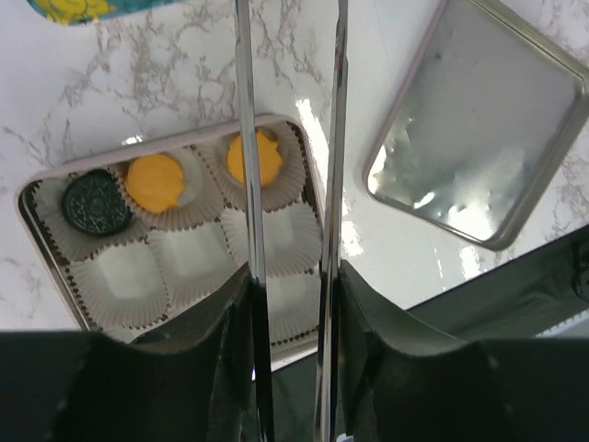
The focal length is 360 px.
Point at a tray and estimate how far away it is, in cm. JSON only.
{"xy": [490, 114], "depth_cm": 32.4}
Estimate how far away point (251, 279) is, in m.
0.118
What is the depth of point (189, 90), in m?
0.262
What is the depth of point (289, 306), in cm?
32.7
